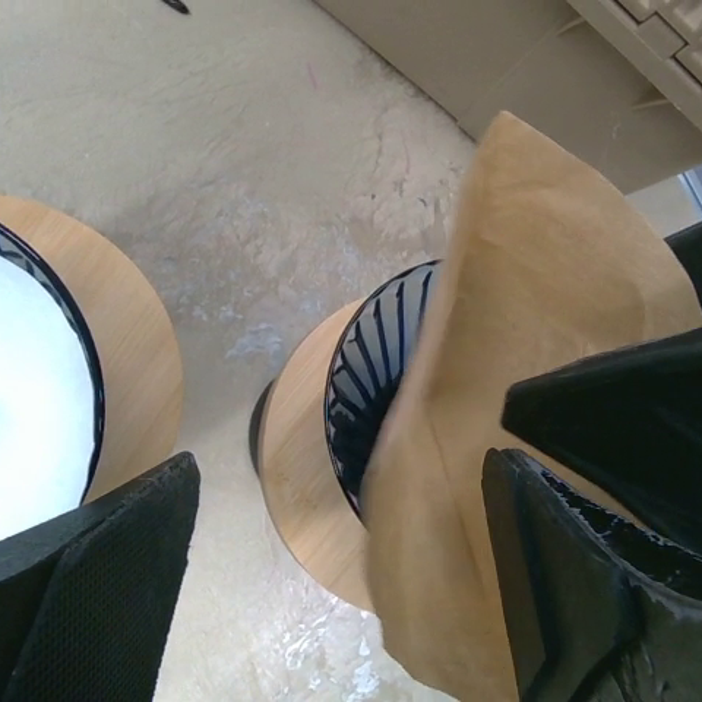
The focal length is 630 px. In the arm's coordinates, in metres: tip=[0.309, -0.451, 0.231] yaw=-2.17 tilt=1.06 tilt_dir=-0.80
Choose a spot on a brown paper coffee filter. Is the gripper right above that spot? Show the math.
Brown paper coffee filter: at (571, 242)
Where the gripper would land: (290, 463)
Error right in the image ≈ 0.037 m
Error up in the image ≈ 0.046 m
Image right, in the arm's axes = (cos(yaw), sin(yaw)) = (cos(-2.17), sin(-2.17)) = (-0.564, -0.826)
Image up, in the arm's axes = (-sin(yaw), cos(yaw)) = (0.826, -0.564)
Move = error right × image right + error up × image up = 0.037 × (-0.564, -0.826) + 0.046 × (0.826, -0.564) = (0.017, -0.057) m
New position = tip + move = (0.309, -0.451) + (0.017, -0.057) = (0.326, -0.508) m
Distance to move = √(0.017² + (-0.057)²) = 0.059 m
Lined up (within 0.02 m)? 0.059 ≥ 0.02, so no
